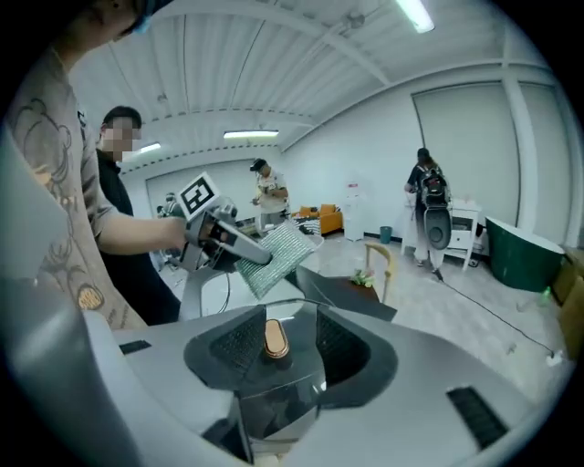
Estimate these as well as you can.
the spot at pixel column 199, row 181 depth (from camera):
20 centimeters
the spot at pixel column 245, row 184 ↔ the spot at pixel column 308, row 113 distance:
267 centimeters
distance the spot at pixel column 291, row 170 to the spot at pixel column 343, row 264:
353 centimeters
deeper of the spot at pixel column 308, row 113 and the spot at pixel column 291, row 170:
the spot at pixel column 291, row 170
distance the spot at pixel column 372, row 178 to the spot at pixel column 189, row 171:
461 centimeters
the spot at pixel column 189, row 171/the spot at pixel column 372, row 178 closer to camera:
the spot at pixel column 372, row 178
